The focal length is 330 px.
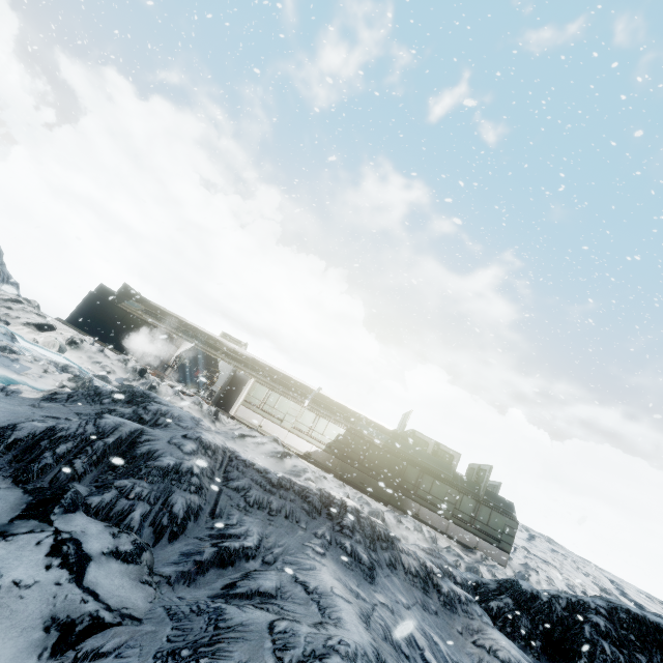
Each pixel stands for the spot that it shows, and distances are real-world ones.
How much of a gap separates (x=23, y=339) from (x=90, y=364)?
111 inches

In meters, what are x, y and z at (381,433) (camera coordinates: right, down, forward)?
(3.34, 6.79, 22.06)

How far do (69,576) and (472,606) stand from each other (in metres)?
6.91

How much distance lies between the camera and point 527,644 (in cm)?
725

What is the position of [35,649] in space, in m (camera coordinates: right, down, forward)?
(-2.17, 2.33, 2.43)

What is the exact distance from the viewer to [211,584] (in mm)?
3668

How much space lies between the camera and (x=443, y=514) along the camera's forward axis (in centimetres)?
1942

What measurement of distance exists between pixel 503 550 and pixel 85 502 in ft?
72.7

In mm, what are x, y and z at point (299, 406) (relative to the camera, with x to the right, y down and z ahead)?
(-2055, 4885, 21562)

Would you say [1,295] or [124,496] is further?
[1,295]

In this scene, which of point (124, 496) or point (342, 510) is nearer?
point (124, 496)

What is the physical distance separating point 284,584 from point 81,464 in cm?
299

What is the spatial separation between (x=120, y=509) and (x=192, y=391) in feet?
65.1

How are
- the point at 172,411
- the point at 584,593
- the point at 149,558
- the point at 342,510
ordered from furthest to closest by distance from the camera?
the point at 584,593
the point at 172,411
the point at 342,510
the point at 149,558

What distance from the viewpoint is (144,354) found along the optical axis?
2280 cm

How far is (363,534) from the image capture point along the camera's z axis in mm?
5930

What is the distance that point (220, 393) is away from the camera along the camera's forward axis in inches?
861

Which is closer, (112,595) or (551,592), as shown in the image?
(112,595)

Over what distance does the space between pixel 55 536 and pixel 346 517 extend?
4.26 metres

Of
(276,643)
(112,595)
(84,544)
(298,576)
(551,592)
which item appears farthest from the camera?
(551,592)

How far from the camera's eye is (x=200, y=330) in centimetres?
2631

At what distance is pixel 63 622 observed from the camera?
2.62 meters

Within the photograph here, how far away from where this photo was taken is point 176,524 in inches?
166
